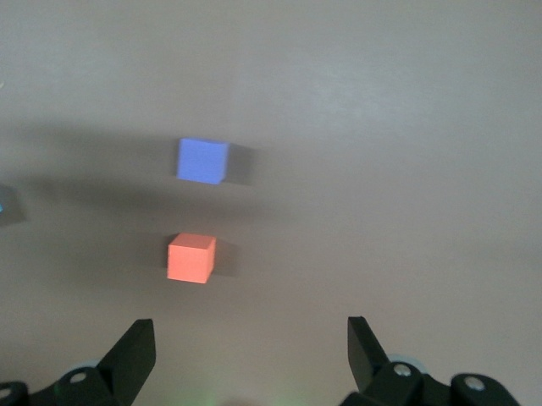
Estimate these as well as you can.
Would you say the claw sits to the right of the blue block at (201, 156)?
(A) Yes
(B) No

(A)

If the orange block at (190, 253) stays put, does the gripper need to shift left to align with it?
(A) No
(B) Yes

(B)

To land on the orange block at (190, 253), should the blue block at (201, 156) move up or down on screen?
(A) up
(B) down

(B)

Would advancing the gripper 0.6 m along its pointing direction leave the fingertips short of the point level with the orange block at (190, 253)?
(A) Yes
(B) No

(B)

